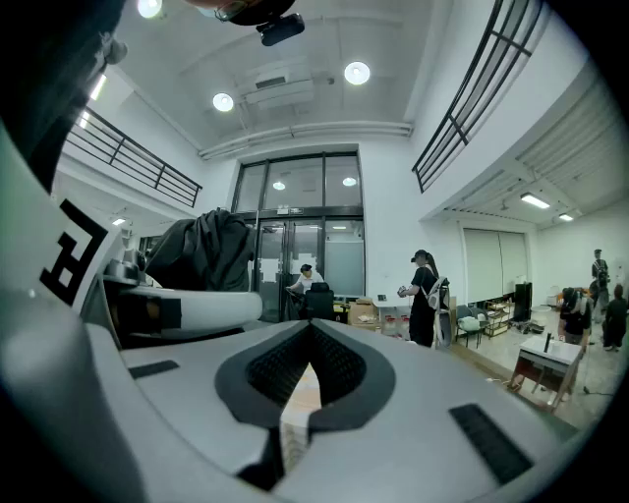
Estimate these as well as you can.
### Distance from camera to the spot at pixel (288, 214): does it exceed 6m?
no

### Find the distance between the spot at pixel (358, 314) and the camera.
About 2.05m.

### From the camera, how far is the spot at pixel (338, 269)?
It's roughly 2.79m from the lens.

